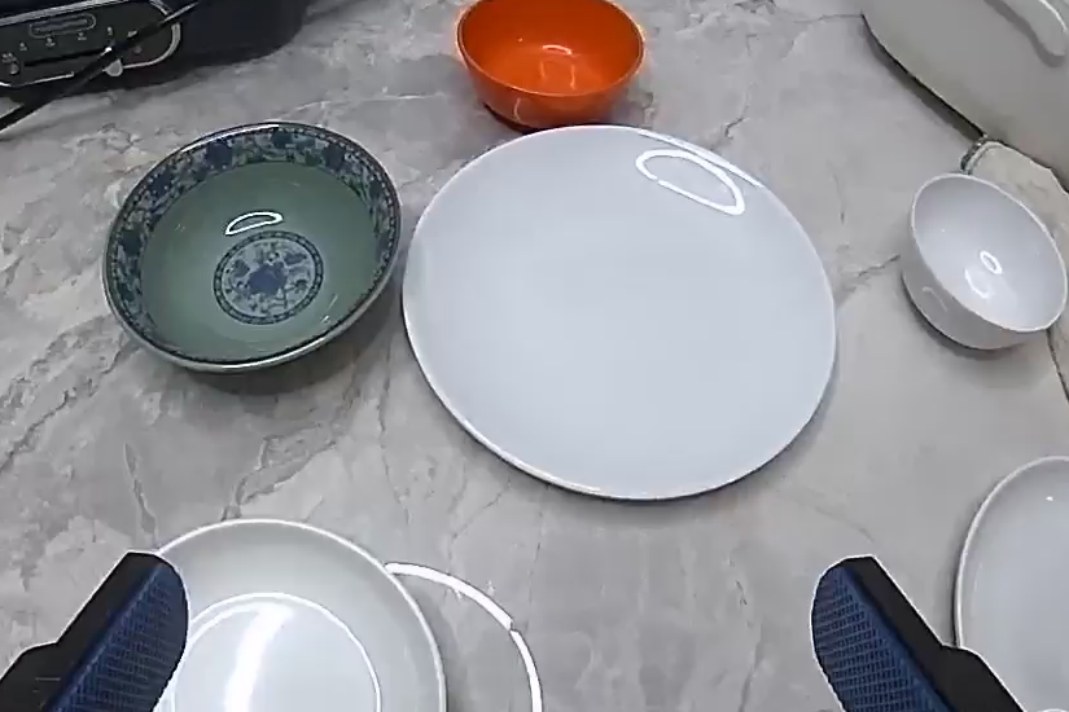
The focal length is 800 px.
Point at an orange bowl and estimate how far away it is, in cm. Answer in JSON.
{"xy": [547, 52], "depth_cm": 49.9}
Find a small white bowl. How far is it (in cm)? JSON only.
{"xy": [986, 275], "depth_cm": 42.6}
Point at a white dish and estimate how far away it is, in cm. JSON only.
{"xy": [1065, 584], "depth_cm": 33.9}
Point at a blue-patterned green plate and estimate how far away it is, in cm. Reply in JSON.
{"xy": [252, 245], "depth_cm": 41.7}
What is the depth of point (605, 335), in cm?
40.7
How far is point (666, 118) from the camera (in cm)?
49.0
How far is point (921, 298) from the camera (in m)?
0.398
